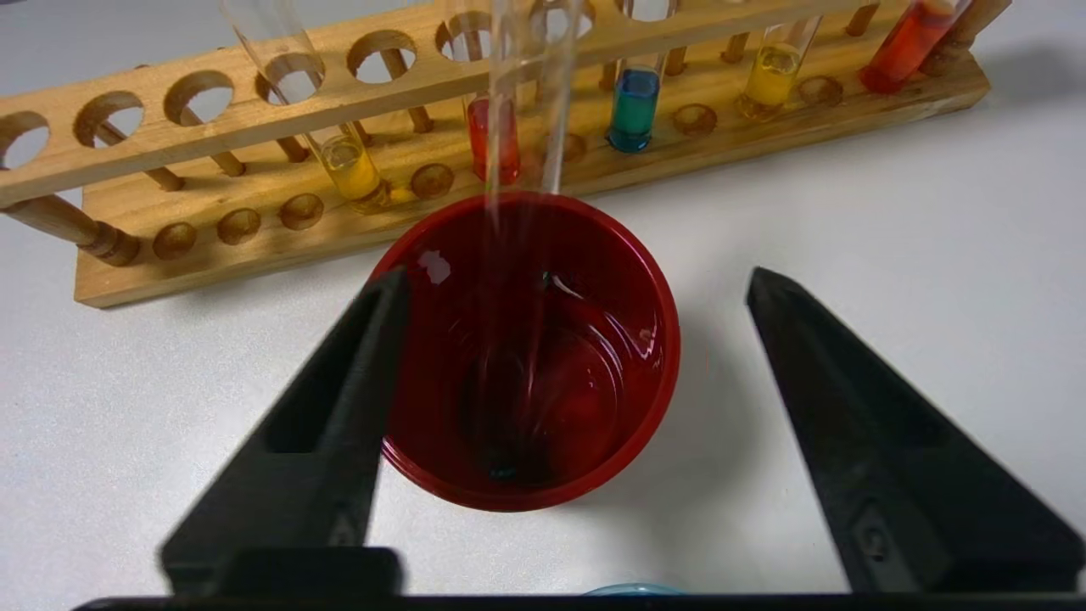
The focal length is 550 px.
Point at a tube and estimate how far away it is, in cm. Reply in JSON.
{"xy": [786, 41], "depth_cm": 20.8}
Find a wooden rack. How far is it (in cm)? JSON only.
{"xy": [224, 227], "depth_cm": 24.5}
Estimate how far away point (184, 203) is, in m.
0.248
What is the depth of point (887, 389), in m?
0.084
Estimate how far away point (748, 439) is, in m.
0.208
